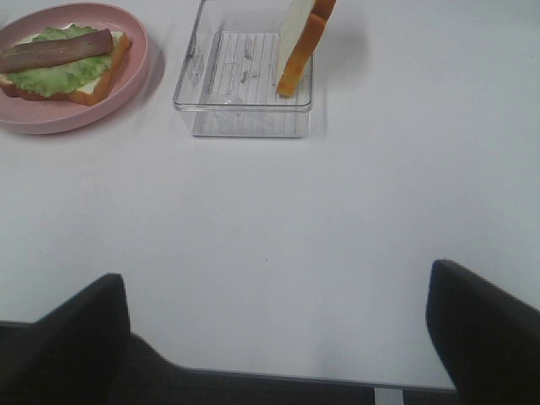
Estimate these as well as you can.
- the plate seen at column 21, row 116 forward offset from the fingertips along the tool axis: 35.2 centimetres
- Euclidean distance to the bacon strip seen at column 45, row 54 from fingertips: 44.8 centimetres
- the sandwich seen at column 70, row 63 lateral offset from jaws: left: 20.5 centimetres
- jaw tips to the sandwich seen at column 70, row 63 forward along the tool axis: 37.4 centimetres
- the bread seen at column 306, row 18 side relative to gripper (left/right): right
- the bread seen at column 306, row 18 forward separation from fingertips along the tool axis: 30.6 centimetres
